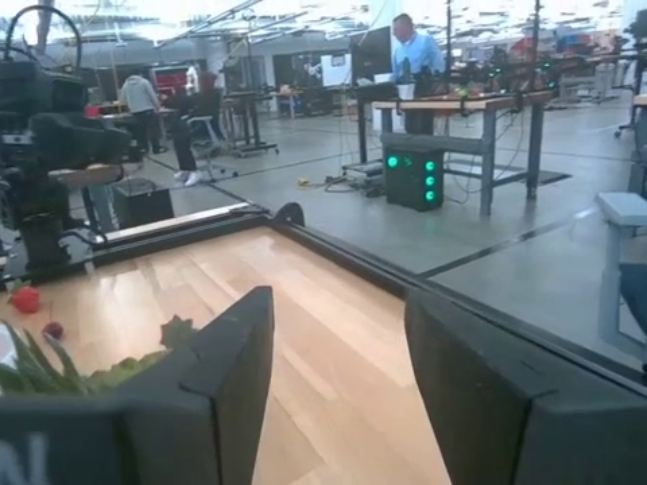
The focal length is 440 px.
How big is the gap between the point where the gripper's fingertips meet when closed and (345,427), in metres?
0.25

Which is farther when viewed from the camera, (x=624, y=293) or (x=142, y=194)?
(x=142, y=194)

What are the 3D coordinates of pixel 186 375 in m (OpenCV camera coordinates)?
(-0.019, 0.019, 0.060)

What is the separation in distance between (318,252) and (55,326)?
0.36m

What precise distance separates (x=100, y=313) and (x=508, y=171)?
14.144 ft

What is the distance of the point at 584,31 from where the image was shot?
4.94m

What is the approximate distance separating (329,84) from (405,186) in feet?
7.10

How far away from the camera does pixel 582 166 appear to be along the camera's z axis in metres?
4.82

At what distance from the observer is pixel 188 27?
16.308 feet

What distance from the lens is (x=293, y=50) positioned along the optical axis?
17.261 feet

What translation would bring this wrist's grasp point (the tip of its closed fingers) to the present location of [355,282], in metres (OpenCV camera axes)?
(0.035, 0.033, 0.456)

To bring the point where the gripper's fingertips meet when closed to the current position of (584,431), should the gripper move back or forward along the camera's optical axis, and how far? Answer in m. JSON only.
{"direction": "back", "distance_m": 0.058}

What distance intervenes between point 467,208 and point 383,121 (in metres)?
1.12

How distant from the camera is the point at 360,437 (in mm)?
319

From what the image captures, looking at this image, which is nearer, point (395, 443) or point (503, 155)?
point (395, 443)

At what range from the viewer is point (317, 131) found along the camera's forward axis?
5.48m

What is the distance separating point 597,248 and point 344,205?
2190 millimetres

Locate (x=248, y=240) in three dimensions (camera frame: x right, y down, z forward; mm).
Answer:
(-131, -4, 750)

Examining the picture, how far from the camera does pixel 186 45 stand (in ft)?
16.48

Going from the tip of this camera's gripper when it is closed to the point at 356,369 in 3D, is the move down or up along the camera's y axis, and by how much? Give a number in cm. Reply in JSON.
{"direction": "down", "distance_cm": 9.6}

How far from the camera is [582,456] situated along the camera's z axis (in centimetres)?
5.1

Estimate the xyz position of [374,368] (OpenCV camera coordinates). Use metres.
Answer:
(0.045, 0.114, 0.395)

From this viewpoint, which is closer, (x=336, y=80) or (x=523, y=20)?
(x=523, y=20)

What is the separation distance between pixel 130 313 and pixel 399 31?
141.67 inches

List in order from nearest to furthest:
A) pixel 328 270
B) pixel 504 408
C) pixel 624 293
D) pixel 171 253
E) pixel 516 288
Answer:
1. pixel 504 408
2. pixel 328 270
3. pixel 171 253
4. pixel 624 293
5. pixel 516 288

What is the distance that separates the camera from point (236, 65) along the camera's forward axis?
5.21 metres

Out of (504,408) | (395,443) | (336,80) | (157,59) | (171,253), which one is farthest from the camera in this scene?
(336,80)
